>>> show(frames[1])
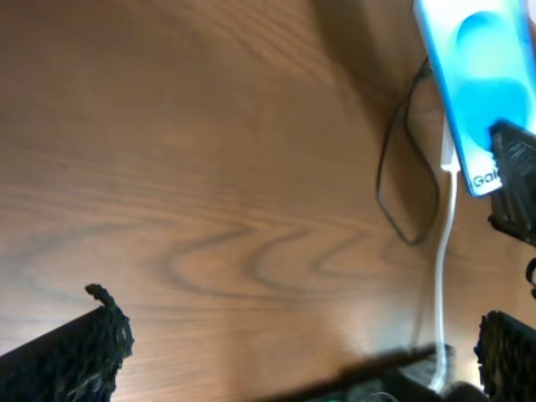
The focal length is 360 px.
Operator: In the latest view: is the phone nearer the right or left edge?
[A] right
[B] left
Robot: [A]
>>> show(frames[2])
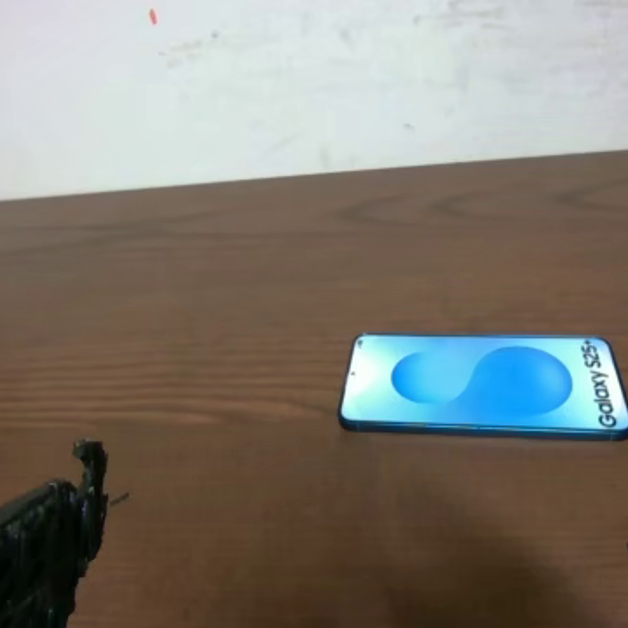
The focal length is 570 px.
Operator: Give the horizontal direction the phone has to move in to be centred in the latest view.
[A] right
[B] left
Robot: [B]
